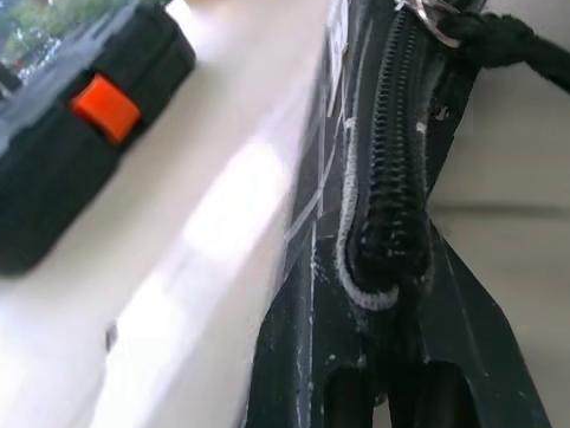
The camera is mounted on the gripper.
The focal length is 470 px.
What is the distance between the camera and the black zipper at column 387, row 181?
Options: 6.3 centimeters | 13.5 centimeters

6.3 centimeters

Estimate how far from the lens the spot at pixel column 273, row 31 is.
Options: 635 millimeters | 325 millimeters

325 millimeters

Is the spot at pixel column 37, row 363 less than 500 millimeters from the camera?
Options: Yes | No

Yes

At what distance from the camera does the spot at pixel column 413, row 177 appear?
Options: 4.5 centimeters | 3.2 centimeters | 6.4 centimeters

6.4 centimeters

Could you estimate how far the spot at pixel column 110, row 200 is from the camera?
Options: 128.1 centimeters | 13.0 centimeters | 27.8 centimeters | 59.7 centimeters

27.8 centimeters

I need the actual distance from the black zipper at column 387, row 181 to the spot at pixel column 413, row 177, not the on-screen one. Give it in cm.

0.4 centimeters

